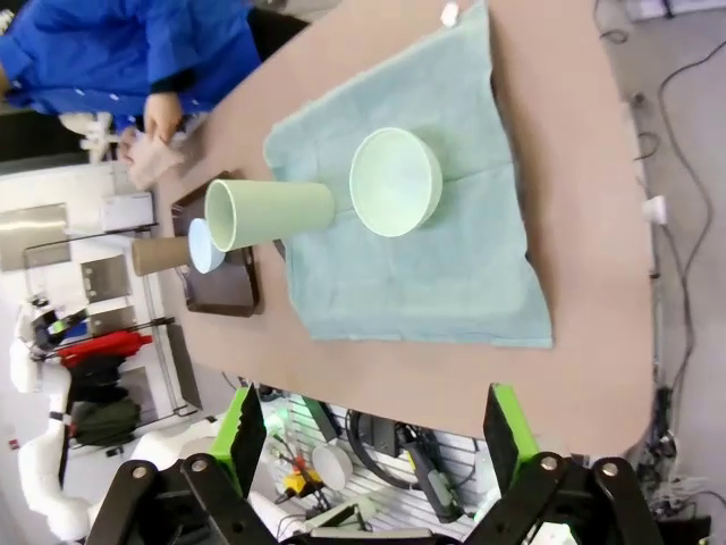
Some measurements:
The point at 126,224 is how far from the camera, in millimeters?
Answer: about 3743 mm
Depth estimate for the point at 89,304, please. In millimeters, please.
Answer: about 3519 mm
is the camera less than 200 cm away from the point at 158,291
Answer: no
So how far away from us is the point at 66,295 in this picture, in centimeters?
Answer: about 336.0 cm
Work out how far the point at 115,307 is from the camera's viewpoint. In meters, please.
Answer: about 3.712 m
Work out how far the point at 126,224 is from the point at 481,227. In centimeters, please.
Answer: about 428.1 cm
